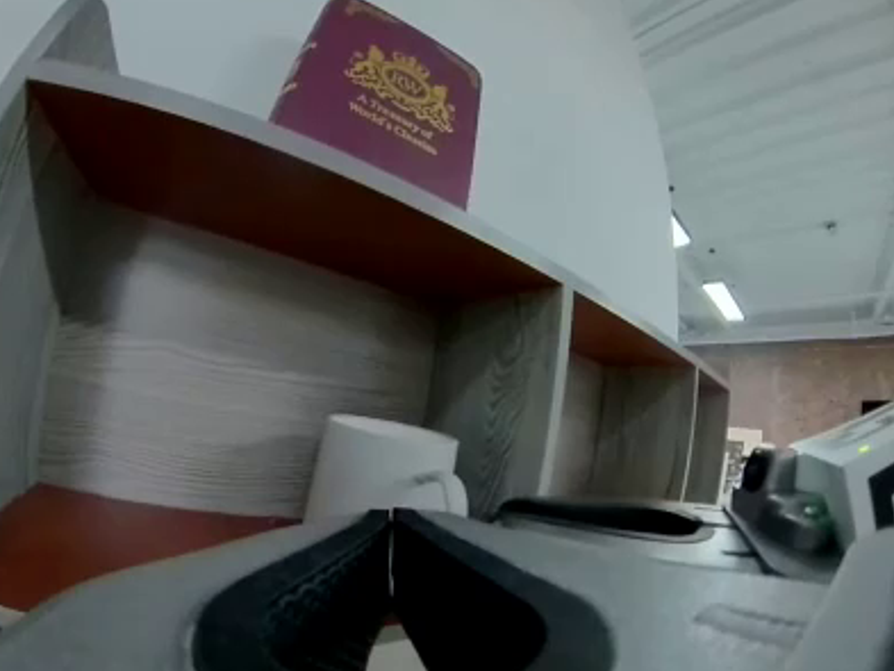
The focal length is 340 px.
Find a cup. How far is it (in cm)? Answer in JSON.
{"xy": [374, 462], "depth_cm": 16.7}
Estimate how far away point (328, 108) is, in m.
0.21
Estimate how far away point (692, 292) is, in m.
2.90
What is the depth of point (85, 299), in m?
0.18
